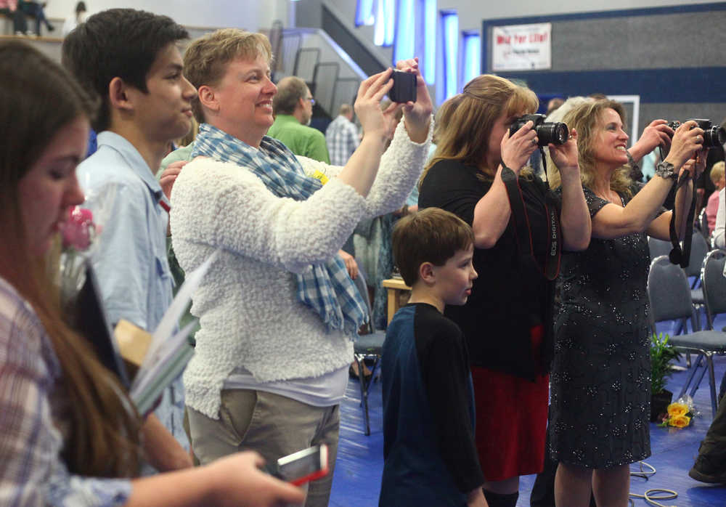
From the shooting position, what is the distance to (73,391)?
0.83m

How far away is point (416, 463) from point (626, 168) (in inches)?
56.1

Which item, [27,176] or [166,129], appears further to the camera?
[166,129]

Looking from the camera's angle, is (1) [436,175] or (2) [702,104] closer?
(1) [436,175]

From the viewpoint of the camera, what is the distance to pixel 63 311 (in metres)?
0.92

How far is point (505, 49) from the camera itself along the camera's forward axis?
12.9 metres

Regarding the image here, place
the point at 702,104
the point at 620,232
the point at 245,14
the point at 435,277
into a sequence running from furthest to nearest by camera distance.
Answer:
the point at 245,14 > the point at 702,104 > the point at 620,232 > the point at 435,277

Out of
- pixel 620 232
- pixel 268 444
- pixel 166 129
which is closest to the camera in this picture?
pixel 166 129

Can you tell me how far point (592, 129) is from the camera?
2586 millimetres

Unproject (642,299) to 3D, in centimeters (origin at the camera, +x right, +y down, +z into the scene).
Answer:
(86, 14, 251)

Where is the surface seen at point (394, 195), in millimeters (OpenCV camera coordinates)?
(67, -122, 1725)

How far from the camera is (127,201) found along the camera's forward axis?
1214mm

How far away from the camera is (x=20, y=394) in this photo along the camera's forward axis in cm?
76

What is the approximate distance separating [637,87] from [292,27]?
274 inches

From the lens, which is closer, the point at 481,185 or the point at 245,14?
the point at 481,185

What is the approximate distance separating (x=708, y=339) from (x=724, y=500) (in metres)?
1.13

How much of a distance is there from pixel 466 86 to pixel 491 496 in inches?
46.1

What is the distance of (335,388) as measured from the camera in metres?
1.71

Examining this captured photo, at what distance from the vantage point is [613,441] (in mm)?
2426

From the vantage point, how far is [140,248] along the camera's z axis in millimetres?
1215

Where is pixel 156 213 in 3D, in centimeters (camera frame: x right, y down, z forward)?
(-33, -6, 130)

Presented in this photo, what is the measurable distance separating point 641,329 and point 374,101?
1.31 m

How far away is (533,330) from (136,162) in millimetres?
1276
